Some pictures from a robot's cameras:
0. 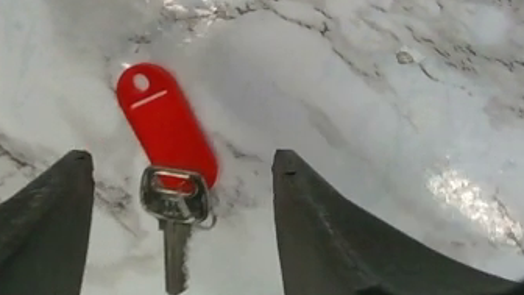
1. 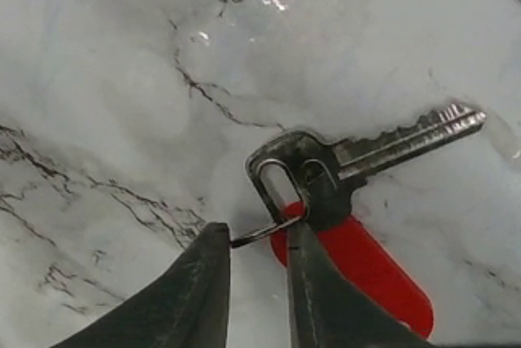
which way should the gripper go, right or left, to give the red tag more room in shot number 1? left
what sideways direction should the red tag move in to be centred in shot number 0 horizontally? right
